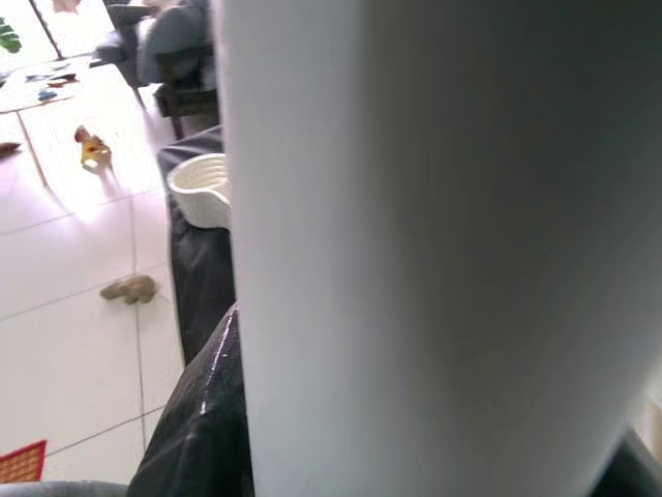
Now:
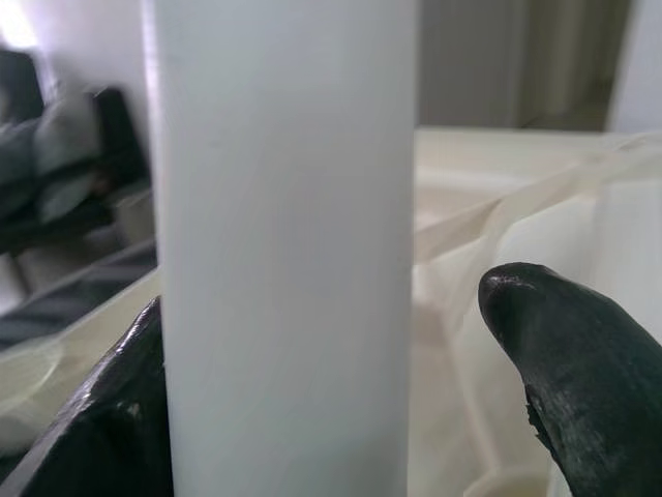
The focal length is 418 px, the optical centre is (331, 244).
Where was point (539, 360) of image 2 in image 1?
out of view
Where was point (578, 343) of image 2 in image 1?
out of view
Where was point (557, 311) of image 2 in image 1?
out of view
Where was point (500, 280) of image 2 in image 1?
out of view
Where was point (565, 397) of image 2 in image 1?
out of view
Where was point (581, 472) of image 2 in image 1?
out of view
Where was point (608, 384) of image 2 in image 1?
out of view
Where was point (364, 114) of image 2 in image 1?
out of view
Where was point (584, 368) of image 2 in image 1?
out of view
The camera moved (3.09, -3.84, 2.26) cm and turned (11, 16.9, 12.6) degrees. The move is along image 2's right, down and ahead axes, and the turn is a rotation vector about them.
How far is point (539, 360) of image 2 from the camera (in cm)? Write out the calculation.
Same point in image 1: out of view, so can't triangulate
Estimated depth ~ 7.3 cm
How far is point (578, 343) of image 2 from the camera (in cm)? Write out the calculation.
Same point in image 1: out of view, so can't triangulate
Estimated depth ~ 6.6 cm
